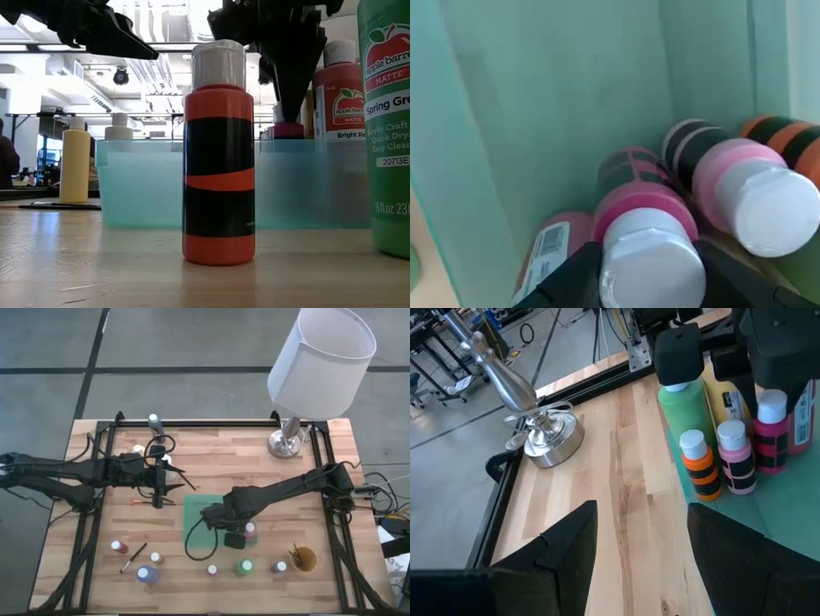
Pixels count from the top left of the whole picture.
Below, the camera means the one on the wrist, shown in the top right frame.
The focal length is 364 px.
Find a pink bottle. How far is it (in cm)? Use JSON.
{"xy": [739, 191], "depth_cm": 10.8}
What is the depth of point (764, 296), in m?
0.071
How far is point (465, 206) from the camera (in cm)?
20.1
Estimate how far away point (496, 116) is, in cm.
18.7
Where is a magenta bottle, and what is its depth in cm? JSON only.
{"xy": [639, 241], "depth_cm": 8.7}
